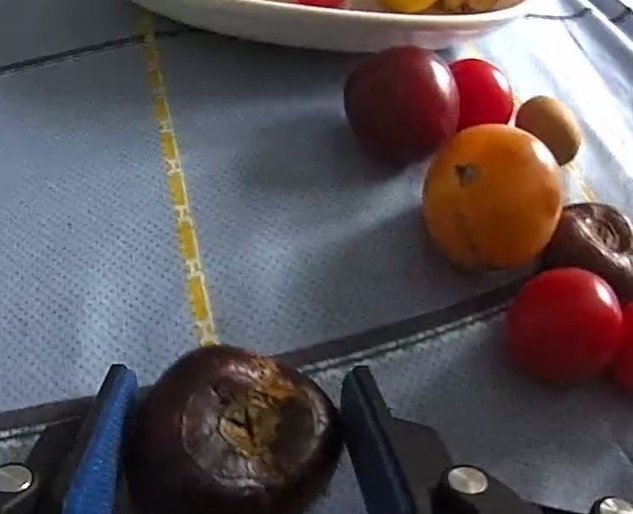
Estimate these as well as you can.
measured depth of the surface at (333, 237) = 6 inches
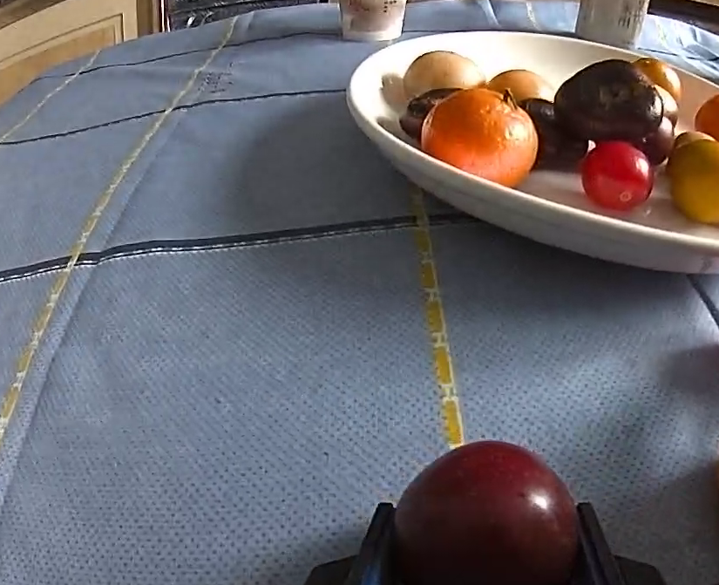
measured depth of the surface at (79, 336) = 7 inches
